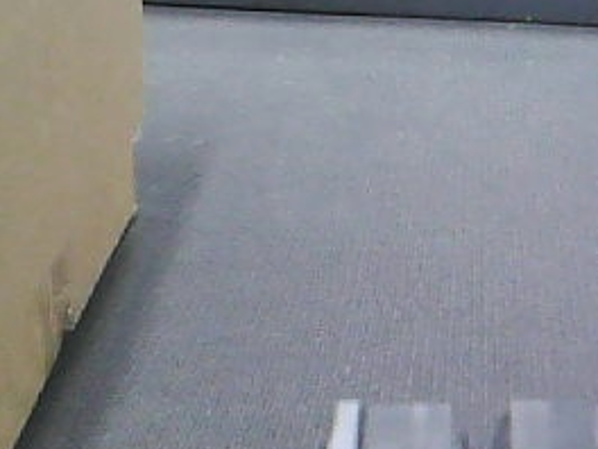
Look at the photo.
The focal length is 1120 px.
<question>How far are the point at (x=232, y=87) and the point at (x=447, y=339) from each other?
[a] 75.7 cm
[b] 161.0 cm
[c] 35.6 cm
[d] 342.5 cm</question>
<answer>c</answer>
<question>need distance the point at (x=393, y=109) to the point at (x=499, y=236)
[a] 9.2 cm
[b] 19.8 cm</question>
<answer>b</answer>
<question>Determine whether the point at (x=499, y=236) or the point at (x=41, y=85) is closer to the camera.
[a] the point at (x=41, y=85)
[b] the point at (x=499, y=236)</question>
<answer>a</answer>
<question>For the point at (x=232, y=87) and the point at (x=73, y=17), which is farther from the camera?
[a] the point at (x=73, y=17)
[b] the point at (x=232, y=87)</question>
<answer>b</answer>
<question>How far away does the point at (x=114, y=243) sit from the point where this was shot?
[a] 164.1 cm
[b] 288.9 cm
[c] 93.2 cm
[d] 53.0 cm</question>
<answer>d</answer>
<question>How far away does the point at (x=447, y=339) sit from the point where this was shot?
[a] 45.8 cm
[b] 73.8 cm</question>
<answer>a</answer>
